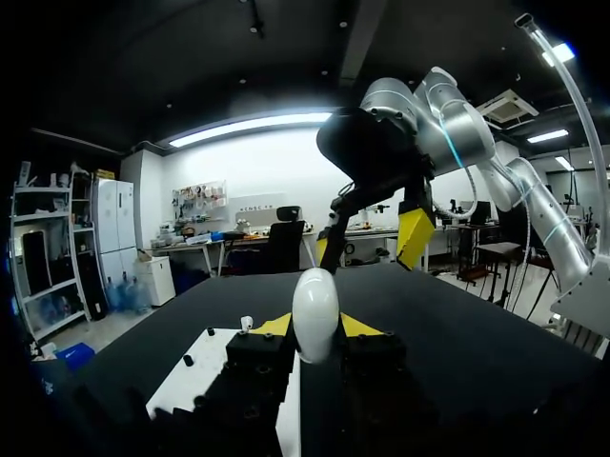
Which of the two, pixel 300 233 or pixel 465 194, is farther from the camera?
pixel 465 194

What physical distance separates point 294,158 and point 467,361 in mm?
3225

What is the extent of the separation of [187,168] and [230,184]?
1.018 meters

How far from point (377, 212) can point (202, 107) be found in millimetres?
3352

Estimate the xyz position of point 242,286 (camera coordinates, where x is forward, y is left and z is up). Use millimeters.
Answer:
(528, 215, -131)

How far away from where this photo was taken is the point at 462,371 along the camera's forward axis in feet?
0.465

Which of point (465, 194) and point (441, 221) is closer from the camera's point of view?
point (441, 221)

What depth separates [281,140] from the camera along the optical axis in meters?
2.969

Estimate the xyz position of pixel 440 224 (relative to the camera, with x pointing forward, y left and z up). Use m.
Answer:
(2.628, -1.829, 0.234)

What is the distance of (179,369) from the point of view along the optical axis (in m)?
0.161

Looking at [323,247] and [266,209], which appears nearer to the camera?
[323,247]

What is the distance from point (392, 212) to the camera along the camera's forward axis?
2939mm

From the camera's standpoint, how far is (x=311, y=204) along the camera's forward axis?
9.899 feet

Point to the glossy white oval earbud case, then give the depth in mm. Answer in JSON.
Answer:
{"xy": [315, 309], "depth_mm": 88}

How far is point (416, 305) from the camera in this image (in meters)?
0.334

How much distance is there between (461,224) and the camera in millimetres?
2447

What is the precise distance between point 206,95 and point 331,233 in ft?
11.753

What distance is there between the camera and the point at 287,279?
577 millimetres
